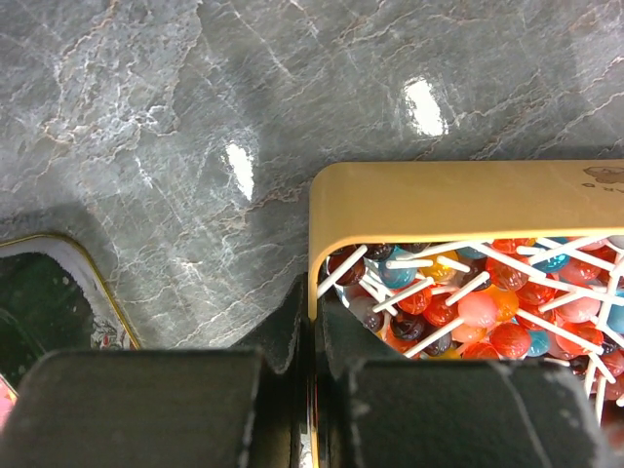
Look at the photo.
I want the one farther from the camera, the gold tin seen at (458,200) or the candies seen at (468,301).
The candies.
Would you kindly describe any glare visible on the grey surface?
There are two bright white reflections on the grey surface, apparently from lights above.
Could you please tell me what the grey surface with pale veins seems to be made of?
It seems to be made of marble or a similar veined stone.
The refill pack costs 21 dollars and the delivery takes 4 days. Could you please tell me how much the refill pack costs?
21 dollars
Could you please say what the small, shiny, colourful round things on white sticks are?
They appear to be lollipops.
